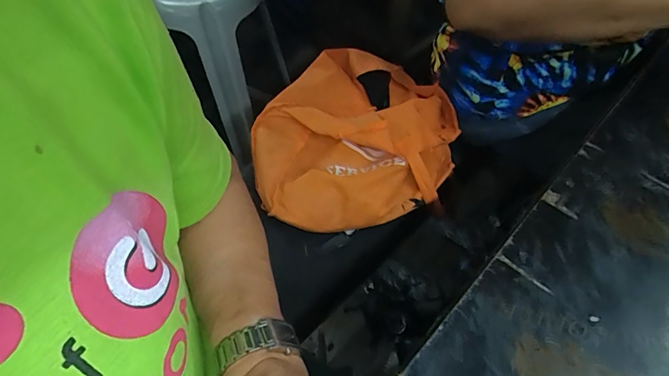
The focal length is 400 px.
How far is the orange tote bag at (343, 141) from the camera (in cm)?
64.5
